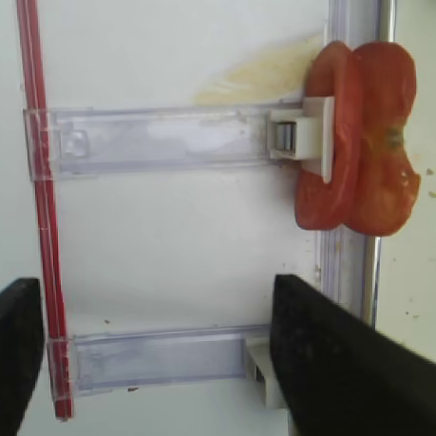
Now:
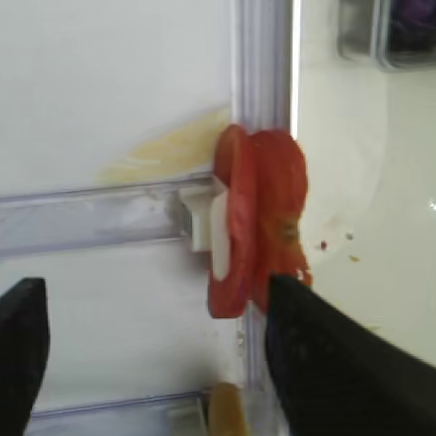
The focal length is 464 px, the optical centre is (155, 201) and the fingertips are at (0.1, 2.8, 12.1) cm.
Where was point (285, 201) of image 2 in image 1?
[393, 104]
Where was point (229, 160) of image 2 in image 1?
[328, 76]
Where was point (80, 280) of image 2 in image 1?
[167, 202]
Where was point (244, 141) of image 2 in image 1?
[347, 53]
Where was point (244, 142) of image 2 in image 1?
[347, 54]
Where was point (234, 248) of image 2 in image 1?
[337, 154]
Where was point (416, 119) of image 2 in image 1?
out of view
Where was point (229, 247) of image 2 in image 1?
[332, 153]
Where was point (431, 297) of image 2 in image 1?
out of view
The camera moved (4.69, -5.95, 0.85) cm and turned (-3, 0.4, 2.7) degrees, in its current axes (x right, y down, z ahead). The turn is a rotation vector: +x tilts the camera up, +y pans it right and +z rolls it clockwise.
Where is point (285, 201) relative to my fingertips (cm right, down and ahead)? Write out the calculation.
In image 1: (393, 104)
Lens distortion: small
Corrected for the turn = (393, 104) rotated by (3, -0.4, -2.7) degrees = (387, 68)
Shift in y = 68 - 201 = -133 px
Pixels from centre = 68 - 201 = -133 px
Depth = (focal length × move down - pixels from centre × move ahead) / shift = (464 × (-5.95) - (-133) × 0.85) / (-133) = (-2760.8 - (-113.05)) / (-133) = -2647.75 / (-133) = 19.9 cm
Right of the camera = (x - centre x) × depth / focal length = (285 - 155) × 19.9 / 464 = 5.6 cm
Down from the camera = (y - centre y) × depth / focal length = (201 - 201) × 19.9 / 464 = 0.0 cm
From the fingertips = (right, down, depth) - fingertips = (5.6, 0.0, 19.9) - (0.1, 2.8, 12.1) = (5.5, -2.8, 7.8) cm
Between the fingers? no
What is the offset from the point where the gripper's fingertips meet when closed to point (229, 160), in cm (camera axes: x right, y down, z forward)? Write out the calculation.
In image 1: (328, 76)
Lens distortion: small
Corrected for the turn = (328, 76) rotated by (3, -0.4, -2.7) degrees = (320, 42)
Shift in y = 42 - 160 = -118 px
Pixels from centre = 42 - 201 = -159 px
Depth = (focal length × move down - pixels from centre × move ahead) / shift = (464 × (-5.95) - (-159) × 0.85) / (-118) = (-2760.8 - (-135.15)) / (-118) = -2625.65 / (-118) = 22.3 cm
Right of the camera = (x - centre x) × depth / focal length = (229 - 155) × 22.3 / 464 = 3.6 cm
Down from the camera = (y - centre y) × depth / focal length = (160 - 201) × 22.3 / 464 = -2.0 cm
From the fingertips = (right, down, depth) - fingertips = (3.6, -2.0, 22.3) - (0.1, 2.8, 12.1) = (3.5, -4.8, 10.2) cm
Between the fingers? no
